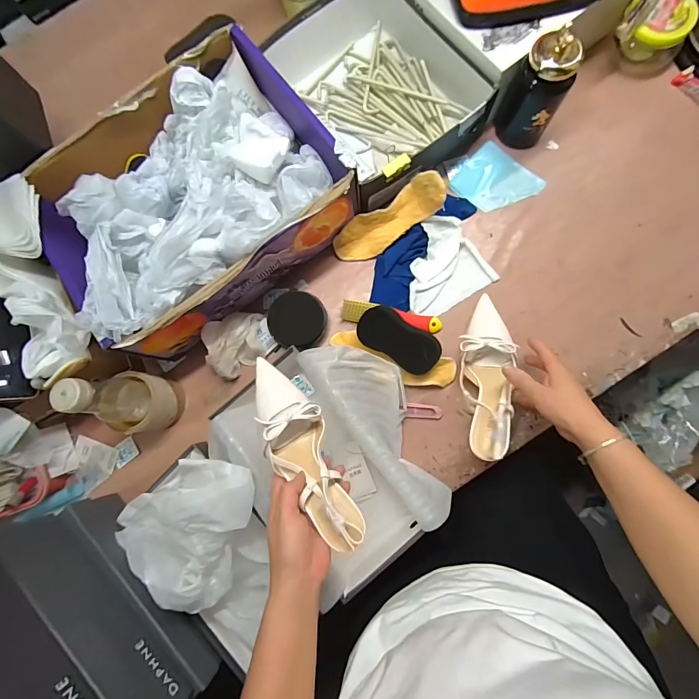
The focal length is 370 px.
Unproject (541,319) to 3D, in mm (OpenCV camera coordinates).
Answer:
(300, -47, 571)

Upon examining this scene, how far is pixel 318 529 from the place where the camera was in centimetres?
40.2

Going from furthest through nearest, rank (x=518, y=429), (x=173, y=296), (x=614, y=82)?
(x=614, y=82) > (x=518, y=429) > (x=173, y=296)

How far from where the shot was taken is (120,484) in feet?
1.941

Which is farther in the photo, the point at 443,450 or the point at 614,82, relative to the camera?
the point at 614,82

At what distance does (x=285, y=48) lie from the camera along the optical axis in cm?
69.8

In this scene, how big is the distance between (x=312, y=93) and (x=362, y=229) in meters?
0.289

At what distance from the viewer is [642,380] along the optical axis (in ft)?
2.691

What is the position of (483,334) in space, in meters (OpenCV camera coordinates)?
(0.202, -0.022, 0.552)

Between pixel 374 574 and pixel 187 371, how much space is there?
430mm

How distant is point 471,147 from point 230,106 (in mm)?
392

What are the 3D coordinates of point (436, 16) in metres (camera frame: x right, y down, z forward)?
(0.132, -0.505, 0.554)

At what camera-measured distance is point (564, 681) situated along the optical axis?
22.7 cm

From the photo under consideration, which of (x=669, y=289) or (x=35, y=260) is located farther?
(x=669, y=289)

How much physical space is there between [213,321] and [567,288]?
1.839ft

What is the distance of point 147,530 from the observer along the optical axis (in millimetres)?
524

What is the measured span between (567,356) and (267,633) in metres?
0.529

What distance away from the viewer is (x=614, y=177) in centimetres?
58.8

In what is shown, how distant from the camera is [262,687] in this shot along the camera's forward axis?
0.313m

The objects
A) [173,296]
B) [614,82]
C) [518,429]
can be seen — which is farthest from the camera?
[614,82]

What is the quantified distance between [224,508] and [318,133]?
0.499m

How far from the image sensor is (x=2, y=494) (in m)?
0.565

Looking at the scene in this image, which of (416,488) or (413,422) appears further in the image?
(413,422)
